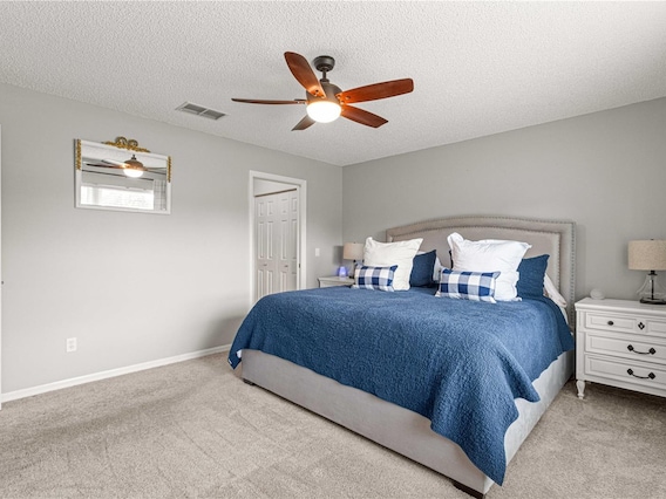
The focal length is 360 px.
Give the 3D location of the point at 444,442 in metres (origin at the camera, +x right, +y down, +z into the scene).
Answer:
(0.57, 0.99, 1.86)

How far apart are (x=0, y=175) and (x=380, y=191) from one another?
3948 millimetres

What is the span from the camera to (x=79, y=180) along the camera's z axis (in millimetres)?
3213

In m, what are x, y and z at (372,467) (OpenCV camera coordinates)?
(0.22, 1.20, 2.00)

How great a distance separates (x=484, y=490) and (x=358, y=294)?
5.65ft

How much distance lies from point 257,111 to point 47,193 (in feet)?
6.24

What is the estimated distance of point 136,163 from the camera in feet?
11.6

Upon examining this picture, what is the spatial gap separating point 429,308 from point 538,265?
1389 mm

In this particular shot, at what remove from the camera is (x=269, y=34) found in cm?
217

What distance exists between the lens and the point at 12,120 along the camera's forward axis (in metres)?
2.89

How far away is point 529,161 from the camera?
12.3 feet

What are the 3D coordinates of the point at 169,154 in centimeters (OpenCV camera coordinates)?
(-169, -99, 378)

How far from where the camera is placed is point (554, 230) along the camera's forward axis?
348 centimetres

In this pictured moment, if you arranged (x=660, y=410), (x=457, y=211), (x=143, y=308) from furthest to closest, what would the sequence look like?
(x=457, y=211), (x=143, y=308), (x=660, y=410)

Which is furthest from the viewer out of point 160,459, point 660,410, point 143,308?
point 143,308

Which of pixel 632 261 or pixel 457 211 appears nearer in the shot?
pixel 632 261

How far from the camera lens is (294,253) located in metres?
5.40

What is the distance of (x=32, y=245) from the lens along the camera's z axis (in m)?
2.98

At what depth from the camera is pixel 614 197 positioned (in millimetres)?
3228

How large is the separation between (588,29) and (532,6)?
1.51 ft

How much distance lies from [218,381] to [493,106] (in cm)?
344

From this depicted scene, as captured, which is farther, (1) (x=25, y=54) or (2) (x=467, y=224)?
(2) (x=467, y=224)

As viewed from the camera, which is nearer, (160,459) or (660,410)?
(160,459)
